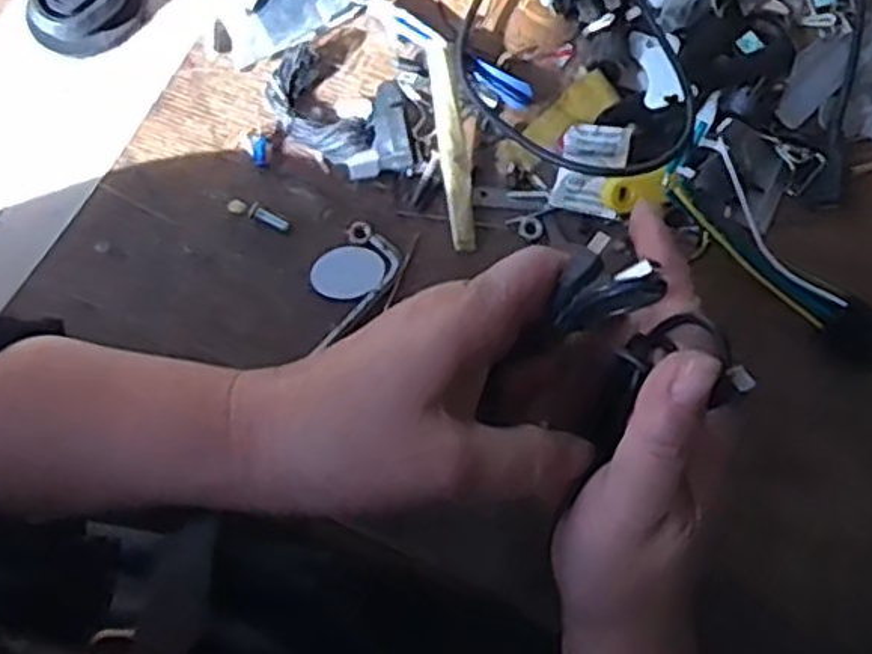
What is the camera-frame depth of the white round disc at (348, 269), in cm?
37.4
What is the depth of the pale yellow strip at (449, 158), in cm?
38.5
